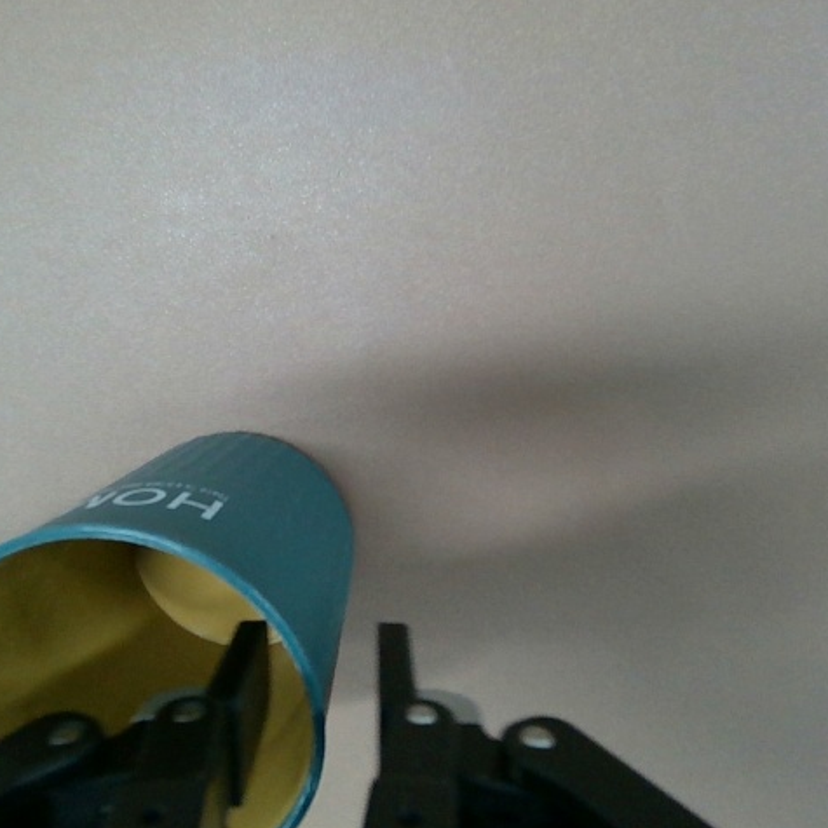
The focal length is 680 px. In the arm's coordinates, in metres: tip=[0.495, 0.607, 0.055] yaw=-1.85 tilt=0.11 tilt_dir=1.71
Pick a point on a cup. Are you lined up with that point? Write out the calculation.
Cup: pixel (251, 520)
Spot straight below the gripper: (326, 663)
Error right in the image ≈ -0.015 m
Error up in the image ≈ 0.038 m
Image right, in the arm's axes = (cos(yaw), sin(yaw)) = (cos(-1.85), sin(-1.85)) = (-0.276, -0.961)
Image up, in the arm's axes = (-sin(yaw), cos(yaw)) = (0.961, -0.276)
Move = error right × image right + error up × image up = -0.015 × (-0.276, -0.961) + 0.038 × (0.961, -0.276) = (0.041, 0.004) m
Goal = tip + move = (0.495, 0.607) + (0.041, 0.004) = (0.536, 0.611) m
Distance to move = √(0.041² + 0.004²) = 0.041 m
Lined up (within 0.02 m)? 0.041 ≥ 0.02, so no
